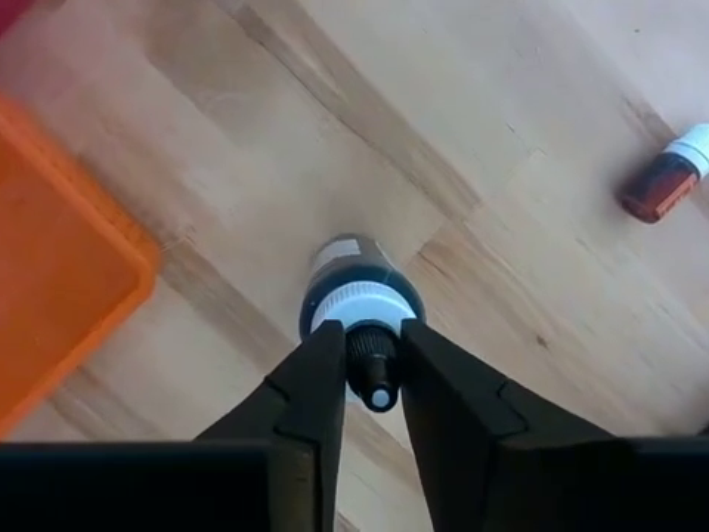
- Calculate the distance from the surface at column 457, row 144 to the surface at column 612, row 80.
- The estimated distance from the surface at column 612, row 80 to the surface at column 457, row 144 is 0.067 m.
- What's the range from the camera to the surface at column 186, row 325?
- From the viewpoint of this photo, the surface at column 186, row 325 is 0.208 m away.
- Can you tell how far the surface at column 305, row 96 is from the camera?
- The z-distance from the camera to the surface at column 305, row 96 is 0.195 m.
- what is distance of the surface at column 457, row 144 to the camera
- Along the camera's viewing axis, the surface at column 457, row 144 is 0.200 m out.
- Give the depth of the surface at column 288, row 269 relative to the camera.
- The depth of the surface at column 288, row 269 is 0.206 m.
